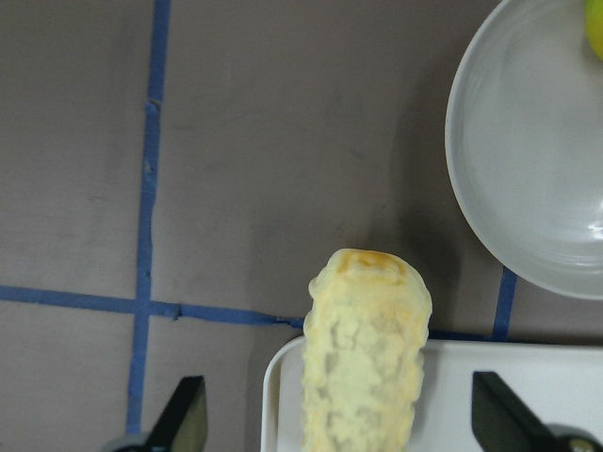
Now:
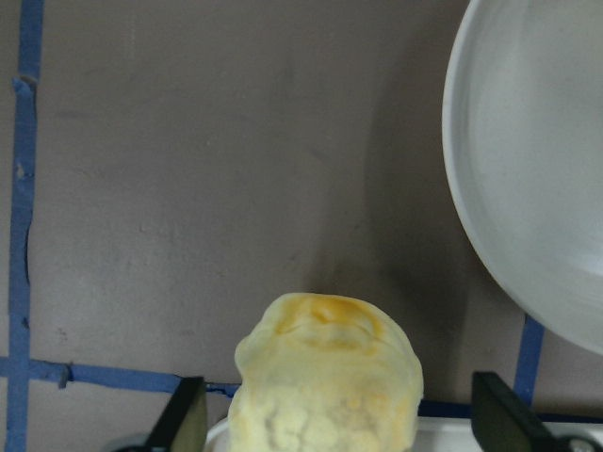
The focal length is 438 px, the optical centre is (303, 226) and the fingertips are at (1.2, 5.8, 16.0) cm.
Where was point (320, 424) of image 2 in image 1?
[366, 330]
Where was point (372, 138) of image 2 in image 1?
[395, 144]
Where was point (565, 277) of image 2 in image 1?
[531, 241]
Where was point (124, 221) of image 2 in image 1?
[220, 202]
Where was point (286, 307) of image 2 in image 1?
[343, 256]
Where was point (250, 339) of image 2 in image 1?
[319, 277]
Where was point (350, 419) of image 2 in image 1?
[386, 325]
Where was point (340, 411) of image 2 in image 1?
[380, 321]
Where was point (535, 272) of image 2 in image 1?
[510, 237]
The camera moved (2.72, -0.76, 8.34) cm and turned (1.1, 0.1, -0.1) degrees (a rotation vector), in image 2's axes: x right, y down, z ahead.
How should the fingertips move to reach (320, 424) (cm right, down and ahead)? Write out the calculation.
In image 1: (366, 330)
Lens distortion: small
Without the rotation = (366, 330) rotated by (-1.1, -0.1, 0.1) degrees = (365, 339)
Shift in y = 339 - 424 = -85 px
Pixels from centre = 339 - 226 = 113 px
Depth = (focal length * move down - pixels from centre * move ahead) / shift = (438 * (-0.76) - 113 * 8.34) / (-85) = (-332.88 - 942.42) / (-85) = -1275.3 / (-85) = 15.0 cm
Right of the camera = (x - centre x) * depth / focal length = (320 - 303) * 15.0 / 438 = 0.6 cm
Down from the camera = (y - centre y) * depth / focal length = (424 - 226) * 15.0 / 438 = 6.8 cm
Offset = (right, down, depth) - fingertips = (0.6, 6.8, 15.0) - (1.2, 5.8, 16.0) = (-0.6, 1.0, -1.0) cm
Between the fingers? yes
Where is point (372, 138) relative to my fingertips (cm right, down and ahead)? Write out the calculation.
In image 1: (395, 144)
Lens distortion: small
Without the rotation = (395, 144) rotated by (-1.1, -0.1, 0.1) degrees = (394, 153)
Shift in x = 394 - 372 = 22 px
Pixels from centre = 394 - 303 = 91 px
Depth = (focal length * move right - pixels from centre * move ahead) / shift = (438 * 2.72 - 91 * 8.34) / 22 = (1191.36 - 758.94) / 22 = 432.42 / 22 = 19.7 cm
Right of the camera = (x - centre x) * depth / focal length = (372 - 303) * 19.7 / 438 = 3.1 cm
Down from the camera = (y - centre y) * depth / focal length = (138 - 226) * 19.7 / 438 = -4.0 cm
Offset = (right, down, depth) - fingertips = (3.1, -4.0, 19.7) - (1.2, 5.8, 16.0) = (1.9, -9.8, 3.7) cm
Between the fingers? no
